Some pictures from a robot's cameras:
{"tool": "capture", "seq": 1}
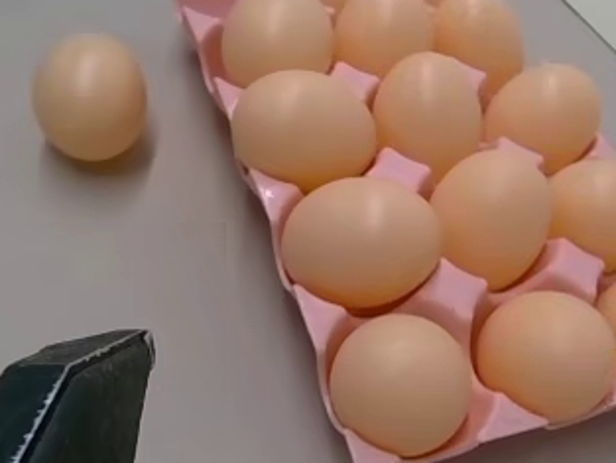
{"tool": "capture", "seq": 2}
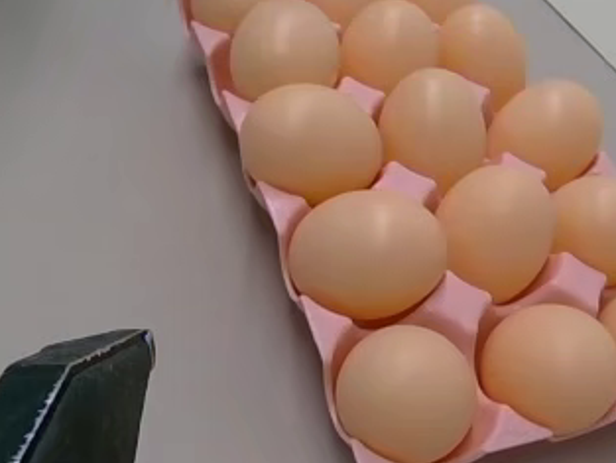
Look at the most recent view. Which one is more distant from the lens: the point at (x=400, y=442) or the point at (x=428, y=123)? My answer is the point at (x=428, y=123).
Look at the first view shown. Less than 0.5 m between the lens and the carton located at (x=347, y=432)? yes
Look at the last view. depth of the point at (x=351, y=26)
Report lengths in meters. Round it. About 0.32 m from the camera.
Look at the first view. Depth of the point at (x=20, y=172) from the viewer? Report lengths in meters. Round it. About 0.28 m.
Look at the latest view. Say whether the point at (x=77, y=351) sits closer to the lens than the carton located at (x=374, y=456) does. yes
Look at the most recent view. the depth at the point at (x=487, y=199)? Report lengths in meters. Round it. That's 0.25 m.
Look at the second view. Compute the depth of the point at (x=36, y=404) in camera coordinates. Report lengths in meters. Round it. I'd estimate 0.07 m.
